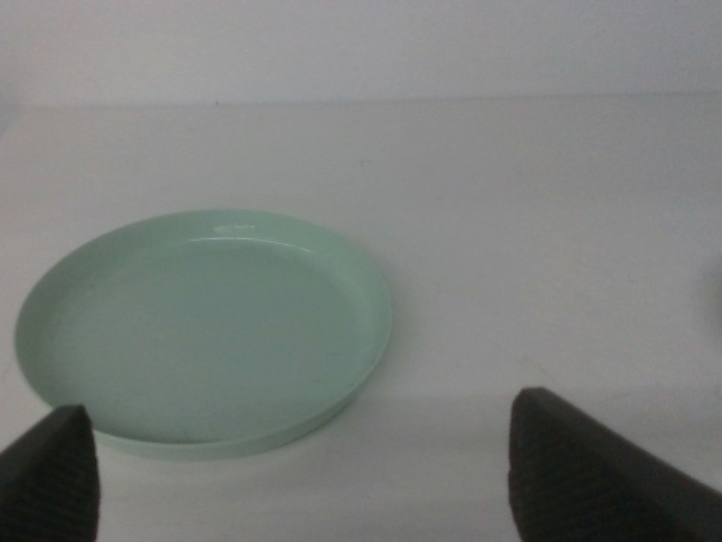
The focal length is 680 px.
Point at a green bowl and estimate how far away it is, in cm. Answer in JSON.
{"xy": [205, 331], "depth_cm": 34.2}
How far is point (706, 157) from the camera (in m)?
0.499
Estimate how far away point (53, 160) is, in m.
0.523
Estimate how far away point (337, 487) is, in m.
0.264
